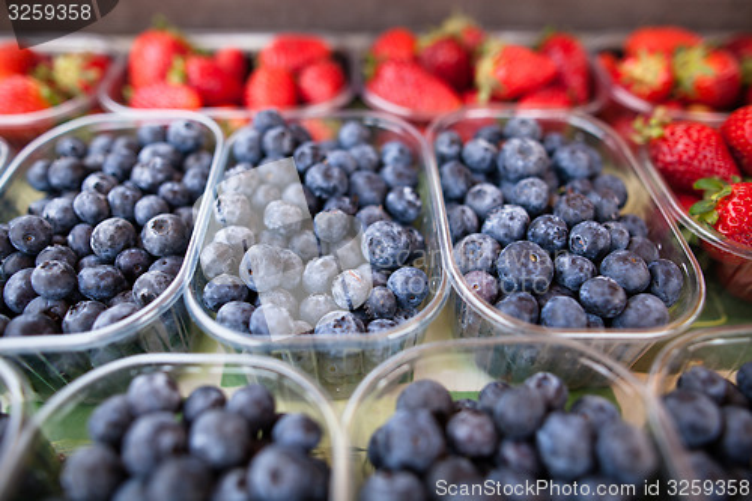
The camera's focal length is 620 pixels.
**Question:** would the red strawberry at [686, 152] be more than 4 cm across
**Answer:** No.

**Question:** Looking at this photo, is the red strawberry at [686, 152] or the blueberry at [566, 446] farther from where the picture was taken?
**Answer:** The red strawberry.

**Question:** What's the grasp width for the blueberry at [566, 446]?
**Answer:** About 1.3 cm.

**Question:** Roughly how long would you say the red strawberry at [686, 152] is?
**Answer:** About 4.6 cm.

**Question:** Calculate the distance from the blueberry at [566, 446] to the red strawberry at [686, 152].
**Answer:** About 15.5 cm.

